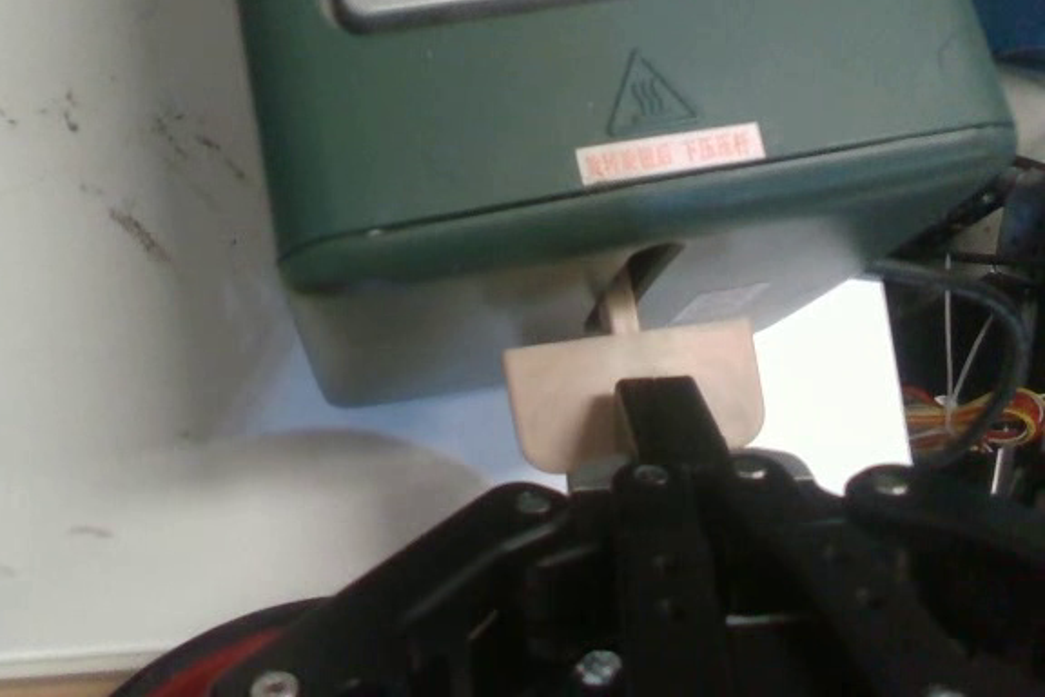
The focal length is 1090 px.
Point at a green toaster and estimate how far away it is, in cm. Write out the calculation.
Pixel: (530, 93)
Edges: (258, 120), (972, 10)
Apparent size = √((972 − 258)² + (120 − 10)²) = 722 px
Physical size ≈ 12.1 cm
Depth = focal length × physical size ÷ apparent size = 1090 × 12.1 ÷ 722 = 18.3 cm
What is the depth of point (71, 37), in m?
0.347
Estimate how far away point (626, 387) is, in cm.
17.4
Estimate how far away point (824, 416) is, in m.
0.330
